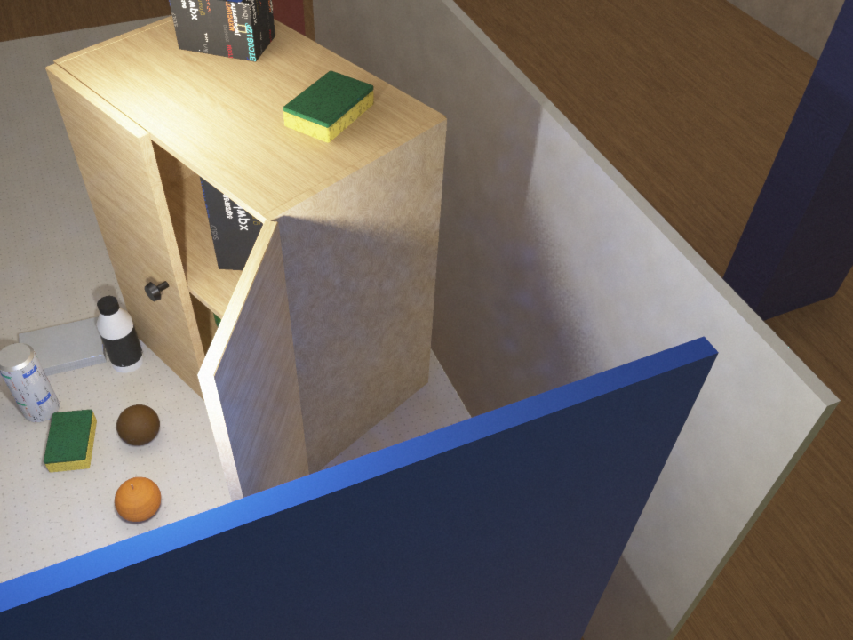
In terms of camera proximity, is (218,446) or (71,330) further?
(71,330)

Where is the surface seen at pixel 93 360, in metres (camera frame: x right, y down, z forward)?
(-0.544, 0.066, 1.313)

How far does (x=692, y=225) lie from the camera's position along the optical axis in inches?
105.92

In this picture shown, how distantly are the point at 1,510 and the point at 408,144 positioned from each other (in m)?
0.779

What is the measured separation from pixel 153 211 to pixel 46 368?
0.455 metres

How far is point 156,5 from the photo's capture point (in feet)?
11.656

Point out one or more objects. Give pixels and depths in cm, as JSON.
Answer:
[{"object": "bottle", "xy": [119, 336], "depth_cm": 125.1}, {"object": "ball", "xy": [138, 425], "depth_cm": 118.0}]

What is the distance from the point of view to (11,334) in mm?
1358

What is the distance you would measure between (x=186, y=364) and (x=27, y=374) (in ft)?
0.723

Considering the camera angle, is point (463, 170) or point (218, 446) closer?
point (218, 446)

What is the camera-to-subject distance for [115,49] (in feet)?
3.374

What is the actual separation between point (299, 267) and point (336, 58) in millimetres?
313

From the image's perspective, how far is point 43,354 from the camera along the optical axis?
51.43 inches

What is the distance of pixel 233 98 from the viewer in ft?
3.164

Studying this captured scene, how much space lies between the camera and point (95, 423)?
4.055 ft

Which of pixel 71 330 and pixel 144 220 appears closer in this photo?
pixel 144 220

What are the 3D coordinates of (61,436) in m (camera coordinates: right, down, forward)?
(-0.541, 0.172, 1.191)

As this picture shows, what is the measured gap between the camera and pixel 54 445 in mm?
1179
